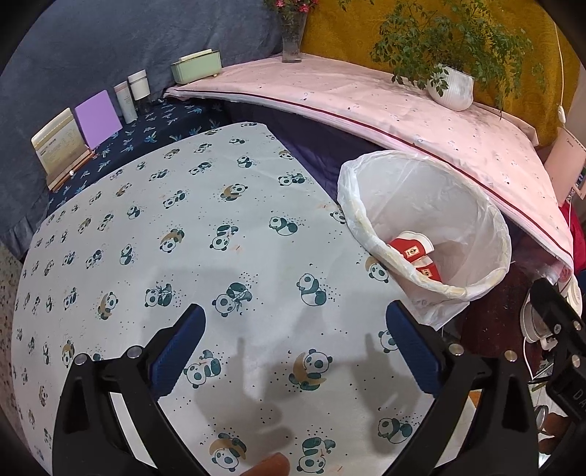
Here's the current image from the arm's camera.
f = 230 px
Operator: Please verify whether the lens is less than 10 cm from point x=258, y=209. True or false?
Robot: False.
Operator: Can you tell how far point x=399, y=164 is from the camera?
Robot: 32.4 cm.
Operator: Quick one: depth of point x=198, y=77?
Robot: 66.1 cm.
